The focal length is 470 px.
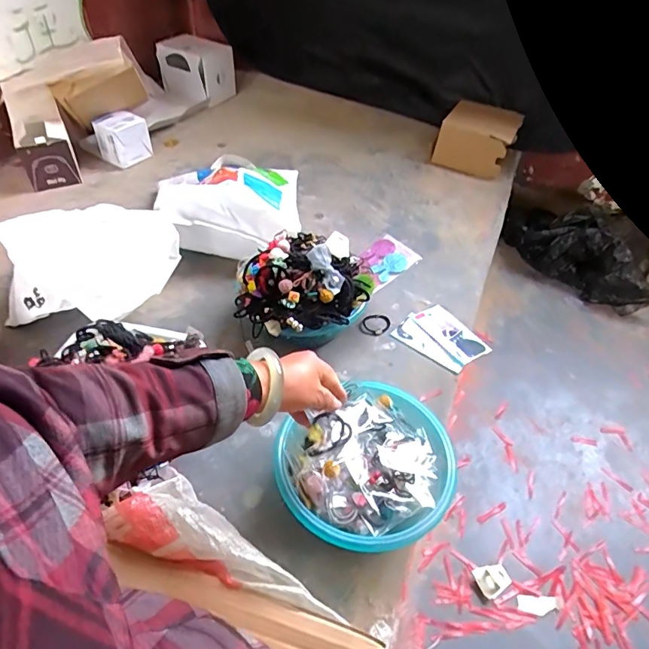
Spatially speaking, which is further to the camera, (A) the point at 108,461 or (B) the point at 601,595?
(B) the point at 601,595

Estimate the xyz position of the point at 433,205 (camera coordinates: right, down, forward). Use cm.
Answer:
(26.9, -29.5, 115.7)

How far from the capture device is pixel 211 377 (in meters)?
0.400

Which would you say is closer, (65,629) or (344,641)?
(65,629)

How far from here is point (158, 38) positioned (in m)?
1.433

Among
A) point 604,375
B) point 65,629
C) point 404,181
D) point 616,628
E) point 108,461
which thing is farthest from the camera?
point 404,181

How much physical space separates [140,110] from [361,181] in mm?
607

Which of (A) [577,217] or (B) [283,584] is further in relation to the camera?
(A) [577,217]

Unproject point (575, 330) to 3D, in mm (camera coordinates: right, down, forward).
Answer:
(619, 14, 1152)

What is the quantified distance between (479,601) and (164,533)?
0.507m

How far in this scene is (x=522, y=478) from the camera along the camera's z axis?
868mm

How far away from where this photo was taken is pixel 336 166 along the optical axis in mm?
1244

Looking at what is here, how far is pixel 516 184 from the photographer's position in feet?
5.037

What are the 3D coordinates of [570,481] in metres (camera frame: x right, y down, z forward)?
(0.458, 0.292, 0.871)

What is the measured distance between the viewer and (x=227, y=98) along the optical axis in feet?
4.762

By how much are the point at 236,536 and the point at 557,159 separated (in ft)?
4.968

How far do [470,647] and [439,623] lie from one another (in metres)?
0.050

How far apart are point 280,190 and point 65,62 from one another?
0.667 metres

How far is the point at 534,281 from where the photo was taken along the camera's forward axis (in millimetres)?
1267

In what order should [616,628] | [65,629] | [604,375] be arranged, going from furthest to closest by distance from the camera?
[604,375]
[616,628]
[65,629]

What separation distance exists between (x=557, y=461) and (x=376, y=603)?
529mm

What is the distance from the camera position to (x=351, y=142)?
52.44 inches

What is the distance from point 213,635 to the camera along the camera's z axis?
348 millimetres
